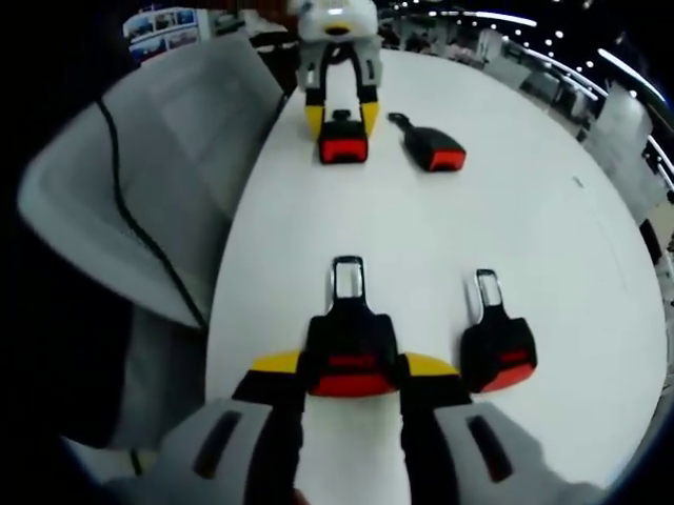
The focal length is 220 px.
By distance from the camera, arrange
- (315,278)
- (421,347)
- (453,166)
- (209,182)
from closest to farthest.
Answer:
(421,347), (315,278), (209,182), (453,166)

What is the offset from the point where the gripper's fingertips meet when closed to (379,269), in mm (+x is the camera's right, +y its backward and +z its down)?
(21, -31, -53)

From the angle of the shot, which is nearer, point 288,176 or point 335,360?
point 335,360

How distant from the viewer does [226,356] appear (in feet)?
0.409

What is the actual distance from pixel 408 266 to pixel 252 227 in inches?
5.14

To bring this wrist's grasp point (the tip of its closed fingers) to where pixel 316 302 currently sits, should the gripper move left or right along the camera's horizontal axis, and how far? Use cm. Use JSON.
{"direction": "left", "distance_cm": 2.2}

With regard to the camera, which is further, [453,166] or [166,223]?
[453,166]

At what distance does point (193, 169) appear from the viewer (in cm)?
16.1

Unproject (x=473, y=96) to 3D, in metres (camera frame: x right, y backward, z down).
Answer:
(0.372, -0.432, -0.466)

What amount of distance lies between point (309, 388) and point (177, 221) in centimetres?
15.6

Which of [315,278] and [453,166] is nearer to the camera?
[315,278]

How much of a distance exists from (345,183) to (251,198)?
93 millimetres

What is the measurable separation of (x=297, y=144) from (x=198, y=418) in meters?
0.275

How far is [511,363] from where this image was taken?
0.294ft

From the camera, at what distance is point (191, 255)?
14.8 centimetres

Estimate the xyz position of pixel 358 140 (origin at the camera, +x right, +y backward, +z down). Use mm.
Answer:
(14, -193, -113)

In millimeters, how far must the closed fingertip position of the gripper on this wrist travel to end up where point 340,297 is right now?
40

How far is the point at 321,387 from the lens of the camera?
102mm

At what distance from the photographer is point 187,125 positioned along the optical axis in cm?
14.7

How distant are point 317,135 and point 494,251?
0.736 ft

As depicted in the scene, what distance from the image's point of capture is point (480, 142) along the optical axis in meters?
0.266

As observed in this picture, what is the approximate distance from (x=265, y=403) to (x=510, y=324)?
140 millimetres

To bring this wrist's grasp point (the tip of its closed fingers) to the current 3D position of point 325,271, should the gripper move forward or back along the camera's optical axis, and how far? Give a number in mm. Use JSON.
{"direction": "forward", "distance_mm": 31}

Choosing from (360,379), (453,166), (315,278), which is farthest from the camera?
(453,166)

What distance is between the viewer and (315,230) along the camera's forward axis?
0.573ft

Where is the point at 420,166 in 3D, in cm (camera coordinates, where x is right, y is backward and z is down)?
(8.4, -21.9, -9.9)

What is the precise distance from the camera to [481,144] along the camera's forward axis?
0.262 metres
